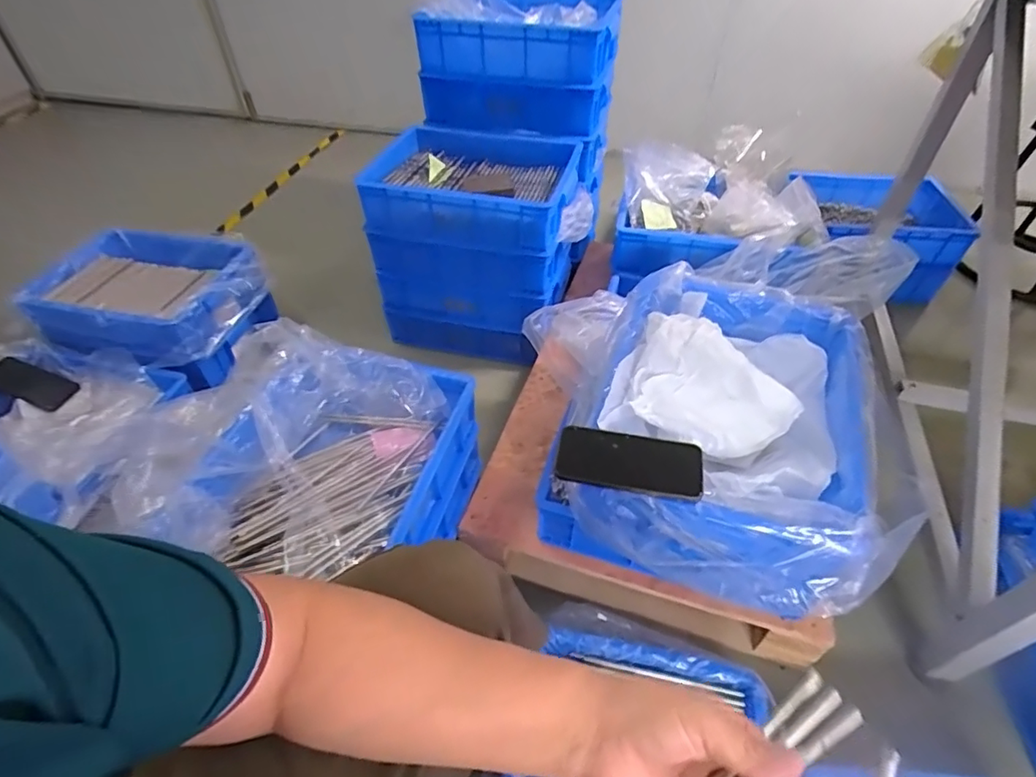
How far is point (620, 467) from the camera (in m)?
0.61
